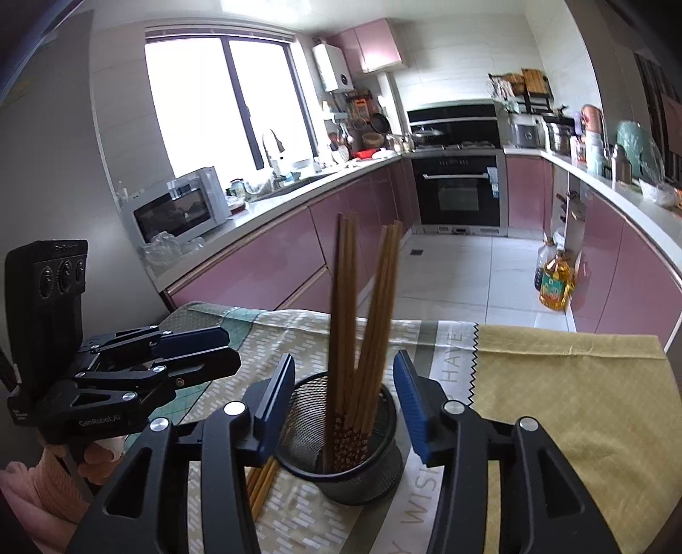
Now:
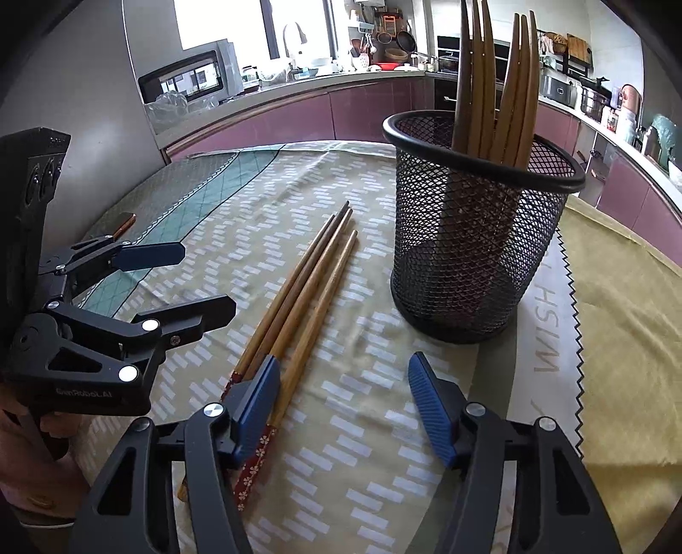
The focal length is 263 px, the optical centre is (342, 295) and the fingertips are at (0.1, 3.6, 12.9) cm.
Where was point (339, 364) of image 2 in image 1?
[282, 512]
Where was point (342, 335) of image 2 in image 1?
[284, 496]
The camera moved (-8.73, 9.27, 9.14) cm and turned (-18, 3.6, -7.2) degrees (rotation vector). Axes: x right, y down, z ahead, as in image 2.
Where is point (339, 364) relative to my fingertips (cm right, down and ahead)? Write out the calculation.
In image 1: (282, 512)
Lens distortion: too large to triangulate
Depth by eye ≈ 12.9 cm
Right of the camera = (x − centre x) × depth ÷ focal length = (339 − 342) × 12.9 ÷ 263 = -0.1 cm
Down from the camera = (y − centre y) × depth ÷ focal length = (364 − 295) × 12.9 ÷ 263 = 3.4 cm
Offset = (right, down, depth) − fingertips = (-0.1, 3.4, 12.9) − (0.1, 3.6, 12.9) = (-0.2, -0.2, 0.0) cm
Is that point where the fingertips would close? yes
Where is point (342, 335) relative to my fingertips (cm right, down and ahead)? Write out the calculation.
In image 1: (284, 496)
Lens distortion: too large to triangulate
Depth by eye ≈ 14.0 cm
Right of the camera = (x − centre x) × depth ÷ focal length = (342 − 342) × 14.0 ÷ 263 = 0.0 cm
Down from the camera = (y − centre y) × depth ÷ focal length = (335 − 295) × 14.0 ÷ 263 = 2.1 cm
Offset = (right, down, depth) − fingertips = (0.0, 2.1, 14.0) − (0.1, 3.6, 12.9) = (-0.1, -1.5, 1.1) cm
Is that point where the fingertips would close? maybe
